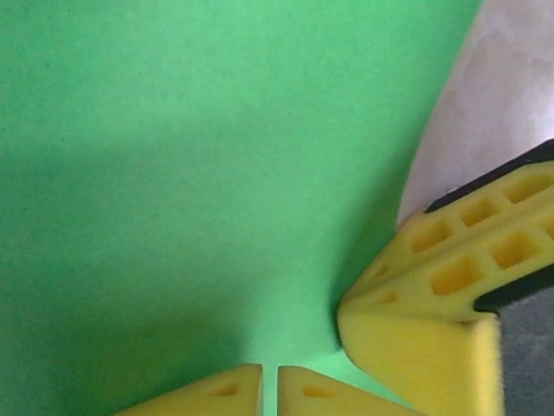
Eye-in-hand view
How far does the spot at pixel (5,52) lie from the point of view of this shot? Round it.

About 7 centimeters.

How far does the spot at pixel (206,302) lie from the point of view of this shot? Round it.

About 9 centimeters.

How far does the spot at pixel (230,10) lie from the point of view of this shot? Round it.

About 9 centimeters.

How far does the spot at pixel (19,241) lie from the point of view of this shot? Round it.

About 7 centimeters.

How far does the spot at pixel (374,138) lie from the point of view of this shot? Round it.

About 12 centimeters.

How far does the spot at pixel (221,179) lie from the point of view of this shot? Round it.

About 9 centimeters.

